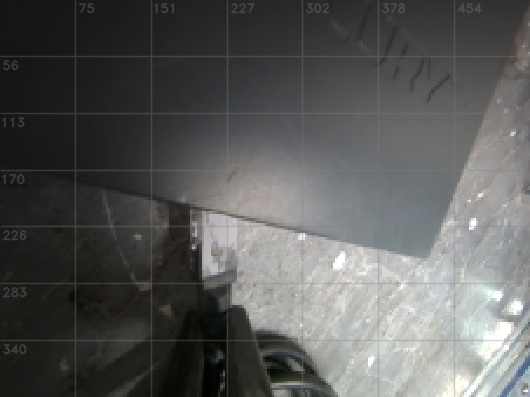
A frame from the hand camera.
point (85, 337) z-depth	7.8cm
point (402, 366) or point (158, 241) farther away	point (402, 366)
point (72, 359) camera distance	7.8cm
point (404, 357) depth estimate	19.8cm
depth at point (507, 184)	21.2cm
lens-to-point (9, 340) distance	6.6cm
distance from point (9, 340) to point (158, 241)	4.3cm
